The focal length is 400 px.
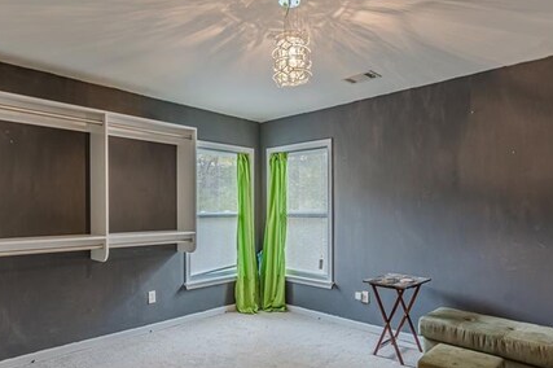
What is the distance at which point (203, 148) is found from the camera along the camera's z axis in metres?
4.81

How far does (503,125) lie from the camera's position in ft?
11.0

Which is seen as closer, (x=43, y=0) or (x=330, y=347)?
(x=43, y=0)

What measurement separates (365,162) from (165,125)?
6.97ft

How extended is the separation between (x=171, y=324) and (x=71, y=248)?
4.91 feet

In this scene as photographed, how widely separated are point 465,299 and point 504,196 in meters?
0.96

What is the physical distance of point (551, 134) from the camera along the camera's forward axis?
10.2 ft

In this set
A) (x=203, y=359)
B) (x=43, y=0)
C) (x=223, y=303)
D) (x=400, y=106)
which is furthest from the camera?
(x=223, y=303)

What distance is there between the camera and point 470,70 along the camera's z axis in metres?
3.46

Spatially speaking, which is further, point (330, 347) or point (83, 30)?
point (330, 347)

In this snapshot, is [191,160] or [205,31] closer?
[205,31]

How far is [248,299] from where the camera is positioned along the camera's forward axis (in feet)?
16.2

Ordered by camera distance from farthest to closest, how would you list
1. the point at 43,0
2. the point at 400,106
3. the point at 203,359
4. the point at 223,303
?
the point at 223,303
the point at 400,106
the point at 203,359
the point at 43,0

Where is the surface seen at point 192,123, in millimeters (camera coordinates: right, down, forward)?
(-972, -686, 4684)

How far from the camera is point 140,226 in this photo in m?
4.23

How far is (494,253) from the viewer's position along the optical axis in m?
3.35

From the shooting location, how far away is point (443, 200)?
3692mm

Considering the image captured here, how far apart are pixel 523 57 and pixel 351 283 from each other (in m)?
2.63

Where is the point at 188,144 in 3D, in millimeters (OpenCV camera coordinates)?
(-949, -417, 4354)

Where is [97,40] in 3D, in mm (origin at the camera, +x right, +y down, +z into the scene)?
(-1260, -1002, 2908)

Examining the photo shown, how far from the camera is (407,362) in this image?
3328mm

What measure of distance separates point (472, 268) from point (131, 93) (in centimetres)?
368

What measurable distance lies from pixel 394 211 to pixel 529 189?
1211 millimetres
